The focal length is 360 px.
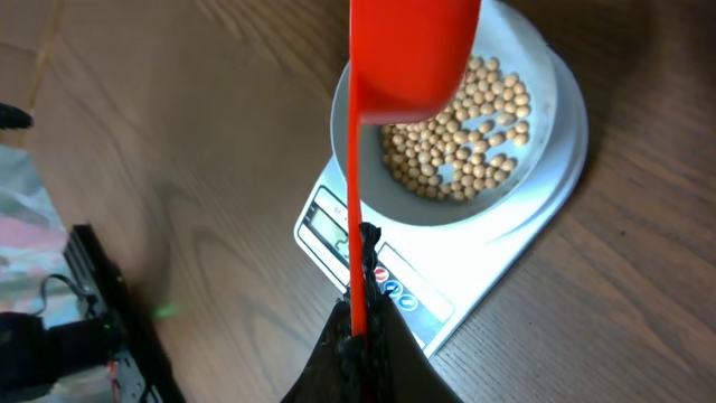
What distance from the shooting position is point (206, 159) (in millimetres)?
418

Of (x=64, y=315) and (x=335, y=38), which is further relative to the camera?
(x=64, y=315)

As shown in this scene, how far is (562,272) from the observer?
0.224m

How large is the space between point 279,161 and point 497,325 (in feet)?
0.779

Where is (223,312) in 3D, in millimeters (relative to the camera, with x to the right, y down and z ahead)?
(-143, 123, 394)

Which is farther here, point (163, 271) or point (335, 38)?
point (163, 271)

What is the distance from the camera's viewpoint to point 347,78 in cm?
21.4

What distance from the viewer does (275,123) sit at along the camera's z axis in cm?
36.1

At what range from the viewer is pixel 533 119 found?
19.5 cm

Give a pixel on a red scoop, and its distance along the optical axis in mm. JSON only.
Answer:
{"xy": [408, 50], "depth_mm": 94}

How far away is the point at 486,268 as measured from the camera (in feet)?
0.744

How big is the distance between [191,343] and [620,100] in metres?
0.465

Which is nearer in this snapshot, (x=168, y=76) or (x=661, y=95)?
(x=661, y=95)

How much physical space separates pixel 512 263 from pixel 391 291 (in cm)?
8.6

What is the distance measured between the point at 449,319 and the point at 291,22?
304 millimetres

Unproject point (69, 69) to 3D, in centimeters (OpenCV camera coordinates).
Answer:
(-50.6, -23.1, 63.9)

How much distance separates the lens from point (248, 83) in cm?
38.4

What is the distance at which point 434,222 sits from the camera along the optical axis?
189 mm
